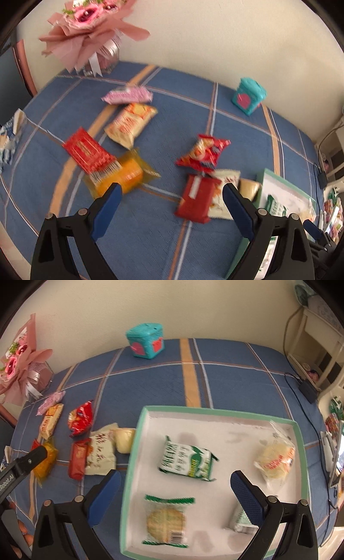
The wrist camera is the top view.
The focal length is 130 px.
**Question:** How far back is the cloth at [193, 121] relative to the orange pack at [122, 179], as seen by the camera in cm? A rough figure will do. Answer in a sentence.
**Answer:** The depth offset of the cloth at [193, 121] relative to the orange pack at [122, 179] is 12 cm.

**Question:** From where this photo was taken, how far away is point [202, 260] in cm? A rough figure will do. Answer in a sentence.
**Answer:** The camera is separated from point [202, 260] by 15 cm.

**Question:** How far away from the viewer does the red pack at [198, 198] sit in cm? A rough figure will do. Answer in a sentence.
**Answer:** From where the picture was taken, the red pack at [198, 198] is about 17 cm away.

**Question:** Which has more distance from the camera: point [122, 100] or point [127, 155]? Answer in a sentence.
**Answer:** Of point [127, 155] and point [122, 100], the one with the larger depth is point [122, 100].

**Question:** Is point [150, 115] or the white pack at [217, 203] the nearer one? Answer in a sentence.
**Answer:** Out of point [150, 115] and the white pack at [217, 203], closest to the camera is the white pack at [217, 203].

